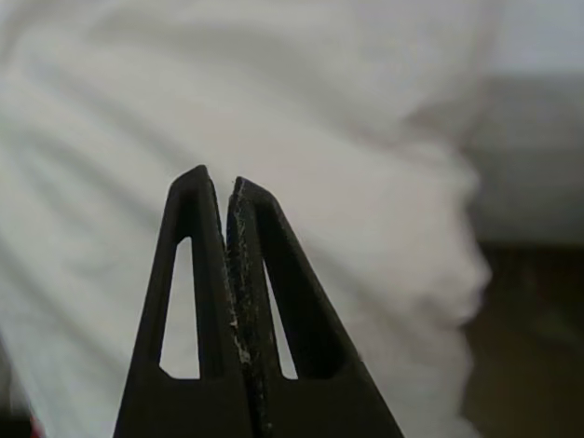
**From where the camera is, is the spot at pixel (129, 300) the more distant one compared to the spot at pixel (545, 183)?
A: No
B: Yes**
A

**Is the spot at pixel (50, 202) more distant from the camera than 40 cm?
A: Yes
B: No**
B

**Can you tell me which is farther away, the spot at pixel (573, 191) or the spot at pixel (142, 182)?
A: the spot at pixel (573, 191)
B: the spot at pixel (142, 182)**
A

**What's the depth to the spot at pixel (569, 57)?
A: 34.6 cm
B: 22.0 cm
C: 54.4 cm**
A

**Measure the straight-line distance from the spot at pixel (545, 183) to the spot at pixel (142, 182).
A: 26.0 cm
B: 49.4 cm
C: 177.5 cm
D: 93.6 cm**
A

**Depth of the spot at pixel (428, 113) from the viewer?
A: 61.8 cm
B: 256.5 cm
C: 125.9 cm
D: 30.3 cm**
D

